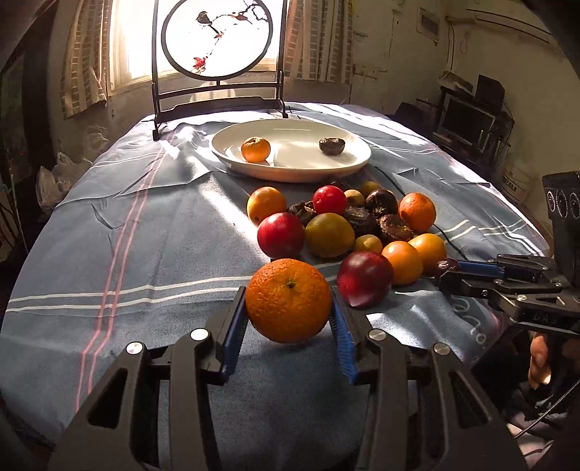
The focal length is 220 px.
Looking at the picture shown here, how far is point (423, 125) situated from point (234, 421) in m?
1.56

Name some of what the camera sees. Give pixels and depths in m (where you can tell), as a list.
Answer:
- blue striped cloth (145,236): 0.198 m
- large orange (289,300): 0.097 m
- small orange (255,148): 0.298 m
- dark wrinkled fruit (332,146): 0.344 m
- round painted screen (218,36)
- white oval plate (290,173): 0.246 m

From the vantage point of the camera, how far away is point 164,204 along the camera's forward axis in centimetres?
23.9

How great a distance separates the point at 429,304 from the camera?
0.14 meters

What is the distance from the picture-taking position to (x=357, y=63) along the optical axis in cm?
107.2

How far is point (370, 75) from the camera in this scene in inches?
44.93

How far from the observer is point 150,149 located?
14.65 inches

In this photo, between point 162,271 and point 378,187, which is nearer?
point 162,271

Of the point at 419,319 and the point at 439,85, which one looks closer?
the point at 419,319

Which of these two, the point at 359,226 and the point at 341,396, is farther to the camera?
the point at 359,226

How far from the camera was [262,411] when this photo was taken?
90 millimetres

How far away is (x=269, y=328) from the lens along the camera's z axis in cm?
9.6

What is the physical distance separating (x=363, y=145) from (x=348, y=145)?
1.53 inches

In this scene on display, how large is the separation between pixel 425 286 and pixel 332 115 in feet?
2.25

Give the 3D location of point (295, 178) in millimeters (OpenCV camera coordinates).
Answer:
(9, -70, 254)

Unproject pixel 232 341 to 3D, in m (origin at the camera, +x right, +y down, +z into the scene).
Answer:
(-0.022, 0.041, 0.080)

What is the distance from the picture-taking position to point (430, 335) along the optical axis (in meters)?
0.12

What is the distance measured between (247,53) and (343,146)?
41.3 centimetres
